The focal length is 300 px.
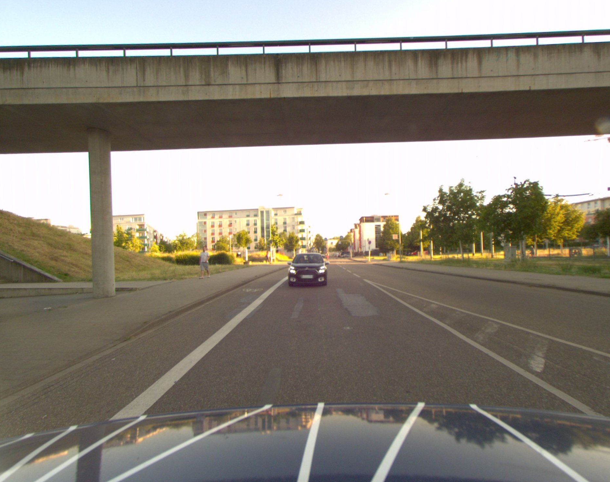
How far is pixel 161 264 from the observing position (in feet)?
98.4

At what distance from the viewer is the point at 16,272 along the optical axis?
15.2 metres

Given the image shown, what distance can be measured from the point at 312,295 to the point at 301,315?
331 centimetres

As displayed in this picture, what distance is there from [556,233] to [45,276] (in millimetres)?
60240

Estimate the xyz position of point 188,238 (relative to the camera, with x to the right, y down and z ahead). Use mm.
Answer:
(-27907, -501, 73601)

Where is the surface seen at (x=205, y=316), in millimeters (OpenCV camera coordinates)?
(-2555, 1982, 7779)

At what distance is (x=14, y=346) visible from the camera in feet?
17.9

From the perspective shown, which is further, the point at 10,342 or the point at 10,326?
the point at 10,326

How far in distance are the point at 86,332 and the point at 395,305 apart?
7495 mm

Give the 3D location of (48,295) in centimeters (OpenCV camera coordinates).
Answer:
(-970, 209, 1179)

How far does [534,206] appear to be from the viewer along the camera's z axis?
17.9 metres

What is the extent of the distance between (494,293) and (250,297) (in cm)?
913

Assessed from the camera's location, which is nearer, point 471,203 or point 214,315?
point 214,315

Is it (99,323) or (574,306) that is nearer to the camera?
(99,323)

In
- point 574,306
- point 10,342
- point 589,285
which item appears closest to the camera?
point 10,342

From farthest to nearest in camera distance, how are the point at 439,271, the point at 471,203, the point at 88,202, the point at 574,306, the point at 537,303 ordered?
1. the point at 471,203
2. the point at 439,271
3. the point at 88,202
4. the point at 537,303
5. the point at 574,306

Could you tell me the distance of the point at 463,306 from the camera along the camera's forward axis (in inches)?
322

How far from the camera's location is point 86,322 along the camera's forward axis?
707 cm

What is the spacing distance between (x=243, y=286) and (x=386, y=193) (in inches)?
1070

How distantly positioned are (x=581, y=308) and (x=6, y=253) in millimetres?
24324

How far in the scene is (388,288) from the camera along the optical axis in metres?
12.3

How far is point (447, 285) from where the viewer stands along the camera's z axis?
12.9 m

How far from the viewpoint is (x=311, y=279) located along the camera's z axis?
12245 mm
